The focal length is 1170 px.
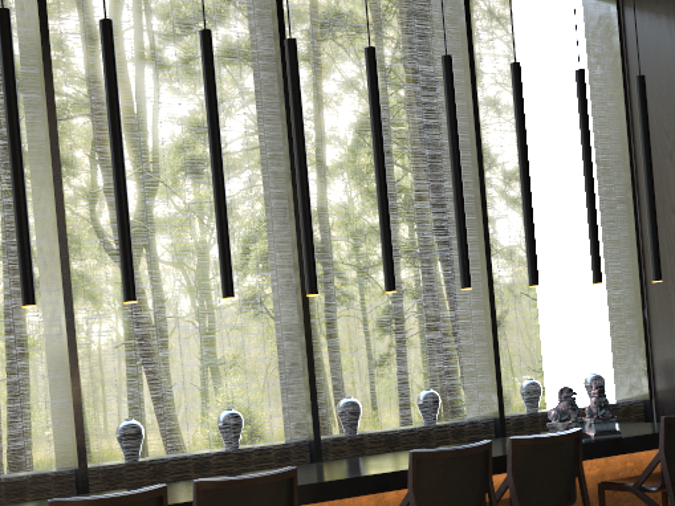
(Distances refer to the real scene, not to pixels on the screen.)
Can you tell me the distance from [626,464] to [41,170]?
3.73 meters

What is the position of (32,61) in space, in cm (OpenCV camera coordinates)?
(-163, -102, 646)

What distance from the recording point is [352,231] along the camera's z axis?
76.7 ft

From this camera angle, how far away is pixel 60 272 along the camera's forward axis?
6320 millimetres

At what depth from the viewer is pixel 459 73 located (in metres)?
8.15

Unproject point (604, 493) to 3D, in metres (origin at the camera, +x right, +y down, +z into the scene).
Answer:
(1.43, 1.29, 6.20)

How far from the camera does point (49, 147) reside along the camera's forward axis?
6384 millimetres

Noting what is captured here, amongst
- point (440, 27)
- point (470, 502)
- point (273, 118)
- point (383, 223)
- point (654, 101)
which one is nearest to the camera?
point (470, 502)

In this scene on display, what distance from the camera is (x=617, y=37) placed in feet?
29.6

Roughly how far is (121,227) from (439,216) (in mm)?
3097

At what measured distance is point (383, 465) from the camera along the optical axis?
230 inches

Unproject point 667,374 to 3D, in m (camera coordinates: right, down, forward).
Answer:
(2.45, 0.90, 8.63)

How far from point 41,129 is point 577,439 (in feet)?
10.7

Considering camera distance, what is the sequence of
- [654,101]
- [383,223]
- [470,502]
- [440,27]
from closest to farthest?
[470,502] → [383,223] → [440,27] → [654,101]

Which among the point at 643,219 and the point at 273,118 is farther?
the point at 643,219

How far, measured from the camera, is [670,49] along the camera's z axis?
8.65 m

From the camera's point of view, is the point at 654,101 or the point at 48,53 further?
the point at 654,101

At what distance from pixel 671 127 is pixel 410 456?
456cm

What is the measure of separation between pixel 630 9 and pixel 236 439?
454 centimetres

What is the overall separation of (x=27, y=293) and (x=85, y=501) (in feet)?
3.91

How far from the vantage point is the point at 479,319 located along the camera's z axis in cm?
805

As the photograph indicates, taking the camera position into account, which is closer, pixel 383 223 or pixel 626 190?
pixel 383 223

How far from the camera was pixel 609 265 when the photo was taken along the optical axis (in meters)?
9.06
